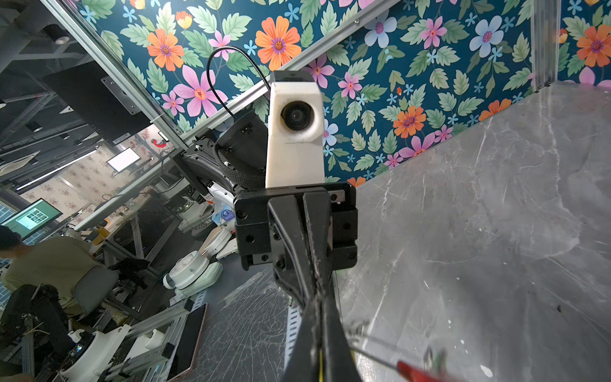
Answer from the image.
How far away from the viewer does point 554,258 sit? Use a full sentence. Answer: Along the camera's viewing axis, point 554,258 is 31.9 cm out.
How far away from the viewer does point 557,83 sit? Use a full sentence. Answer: Along the camera's viewing axis, point 557,83 is 57.8 cm out.
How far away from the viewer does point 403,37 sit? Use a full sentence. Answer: Along the camera's viewing axis, point 403,37 is 57.8 cm out.
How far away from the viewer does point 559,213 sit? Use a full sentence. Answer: Along the camera's viewing axis, point 559,213 is 35.8 cm out.
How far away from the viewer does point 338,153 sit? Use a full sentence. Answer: Along the camera's viewing axis, point 338,153 is 72.9 cm out.
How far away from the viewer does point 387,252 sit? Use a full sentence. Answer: Along the camera's viewing axis, point 387,252 is 47.1 cm out.
